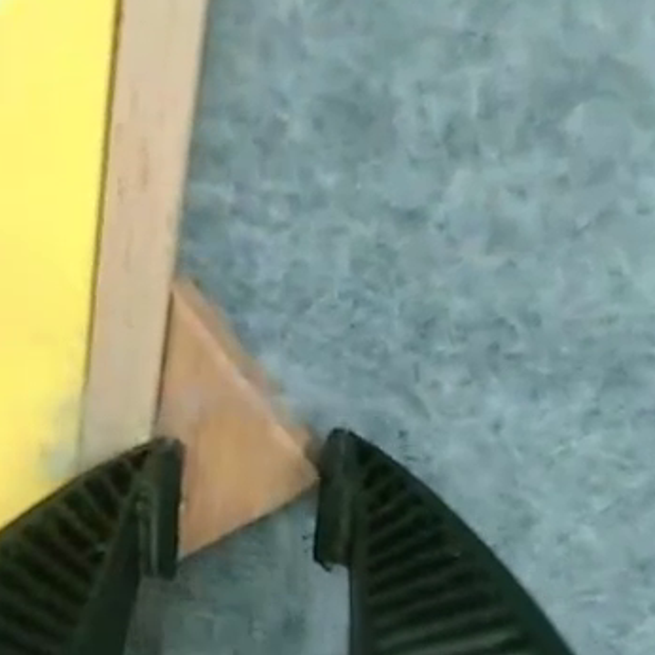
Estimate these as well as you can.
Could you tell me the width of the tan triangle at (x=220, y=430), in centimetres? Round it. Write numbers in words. two centimetres
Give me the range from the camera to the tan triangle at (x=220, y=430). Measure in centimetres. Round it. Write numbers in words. twelve centimetres
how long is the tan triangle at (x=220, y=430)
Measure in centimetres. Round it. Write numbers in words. three centimetres
